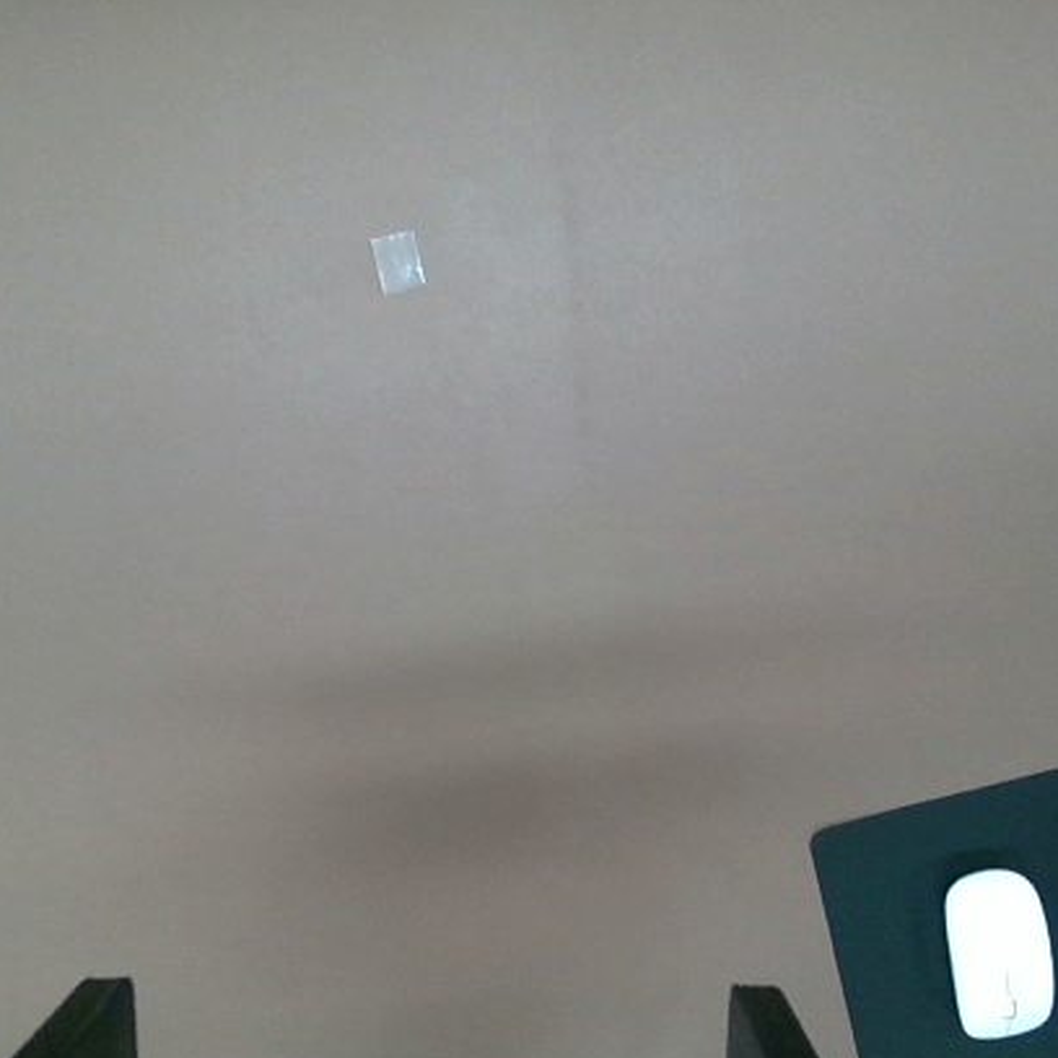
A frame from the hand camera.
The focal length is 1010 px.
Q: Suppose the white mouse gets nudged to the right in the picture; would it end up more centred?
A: no
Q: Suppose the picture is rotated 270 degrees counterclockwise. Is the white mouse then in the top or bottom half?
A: bottom
